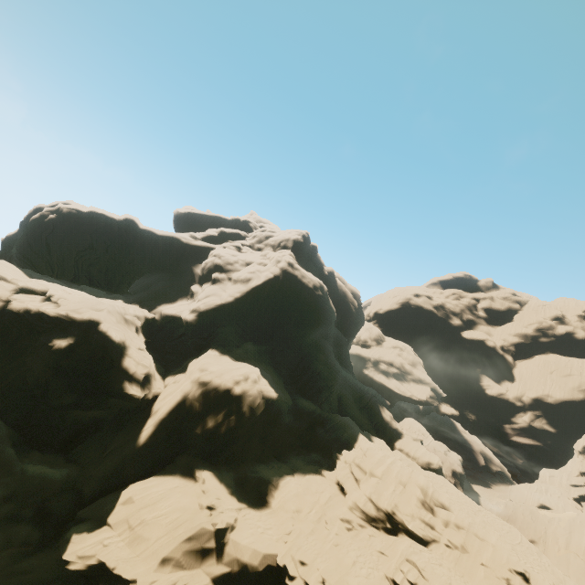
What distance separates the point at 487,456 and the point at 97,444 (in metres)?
89.4

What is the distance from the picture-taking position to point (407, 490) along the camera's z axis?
23.5m

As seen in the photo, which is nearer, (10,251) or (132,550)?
(132,550)

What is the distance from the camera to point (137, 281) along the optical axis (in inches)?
1615

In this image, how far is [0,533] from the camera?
1664 centimetres

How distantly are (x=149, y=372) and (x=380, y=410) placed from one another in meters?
37.6

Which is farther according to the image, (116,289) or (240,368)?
(116,289)

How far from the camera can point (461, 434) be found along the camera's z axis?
261 ft

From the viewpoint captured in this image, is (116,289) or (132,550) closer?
(132,550)

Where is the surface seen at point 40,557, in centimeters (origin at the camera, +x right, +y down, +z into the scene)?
(-1445, 1518, 1678)

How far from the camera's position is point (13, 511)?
1766cm

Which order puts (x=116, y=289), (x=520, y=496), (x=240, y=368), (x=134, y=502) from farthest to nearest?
1. (x=520, y=496)
2. (x=116, y=289)
3. (x=240, y=368)
4. (x=134, y=502)

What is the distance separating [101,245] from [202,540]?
4091cm

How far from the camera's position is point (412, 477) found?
966 inches

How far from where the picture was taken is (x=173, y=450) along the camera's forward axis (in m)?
23.6

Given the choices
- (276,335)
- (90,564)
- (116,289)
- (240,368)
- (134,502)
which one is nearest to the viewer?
(90,564)

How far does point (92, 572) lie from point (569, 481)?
85848 millimetres

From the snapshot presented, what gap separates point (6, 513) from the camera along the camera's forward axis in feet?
57.2

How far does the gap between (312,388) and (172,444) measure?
18596 mm

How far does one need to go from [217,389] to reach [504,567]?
2329 centimetres

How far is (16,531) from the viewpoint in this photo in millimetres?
17062

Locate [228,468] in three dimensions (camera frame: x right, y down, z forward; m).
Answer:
(-5.12, 14.17, 23.56)

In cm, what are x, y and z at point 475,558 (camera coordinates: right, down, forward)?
(1213, 1764, 1936)
